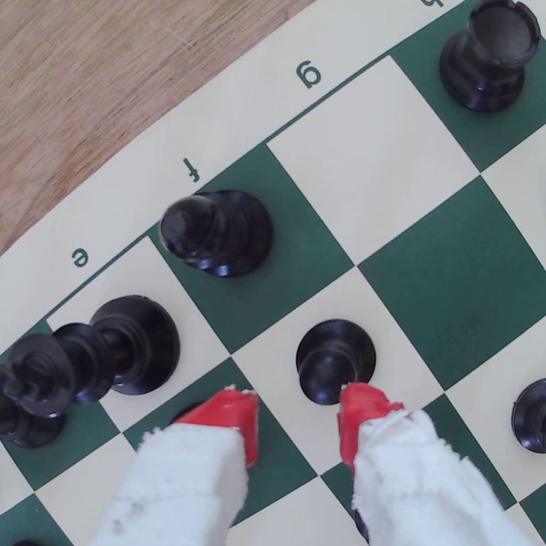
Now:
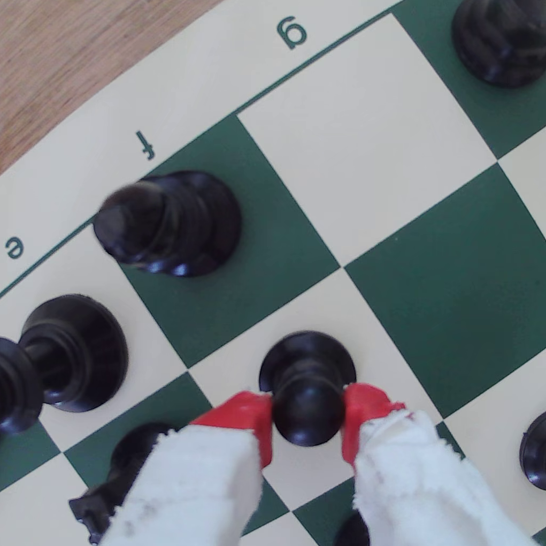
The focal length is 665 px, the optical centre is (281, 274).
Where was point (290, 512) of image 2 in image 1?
[317, 476]
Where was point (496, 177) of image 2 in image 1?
[480, 187]
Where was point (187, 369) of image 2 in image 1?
[230, 354]
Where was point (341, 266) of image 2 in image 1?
[355, 265]
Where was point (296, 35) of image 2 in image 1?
[312, 76]
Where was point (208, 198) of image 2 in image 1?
[246, 211]
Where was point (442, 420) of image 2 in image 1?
[443, 393]
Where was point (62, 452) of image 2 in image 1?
[121, 432]
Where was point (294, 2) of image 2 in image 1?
[310, 47]
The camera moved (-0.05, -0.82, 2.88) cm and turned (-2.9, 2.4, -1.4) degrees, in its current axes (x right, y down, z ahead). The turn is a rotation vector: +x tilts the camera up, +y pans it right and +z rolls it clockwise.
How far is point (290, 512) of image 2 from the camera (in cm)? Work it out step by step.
Same point in image 1: (317, 476)
Lens distortion: too large to triangulate
Depth ≈ 13.4 cm
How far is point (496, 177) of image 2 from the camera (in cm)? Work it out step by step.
Same point in image 1: (480, 187)
Lens distortion: too large to triangulate
Depth ≈ 12.4 cm
